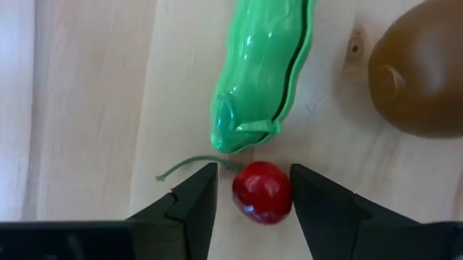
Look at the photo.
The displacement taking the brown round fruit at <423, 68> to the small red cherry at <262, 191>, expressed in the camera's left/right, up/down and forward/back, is 47 millimetres left, 44 millimetres down and 24 millimetres forward.
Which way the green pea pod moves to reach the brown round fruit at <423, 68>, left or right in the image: right.
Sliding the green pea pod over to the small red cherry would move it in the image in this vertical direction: down.
